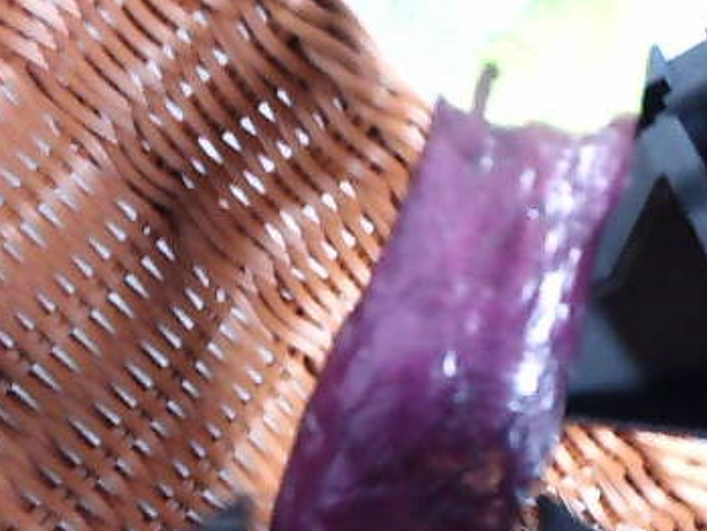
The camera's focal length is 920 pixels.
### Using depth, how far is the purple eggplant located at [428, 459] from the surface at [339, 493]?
About 11 mm

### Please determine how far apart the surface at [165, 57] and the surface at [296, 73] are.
About 34 mm

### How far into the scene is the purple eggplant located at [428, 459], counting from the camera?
About 101 mm

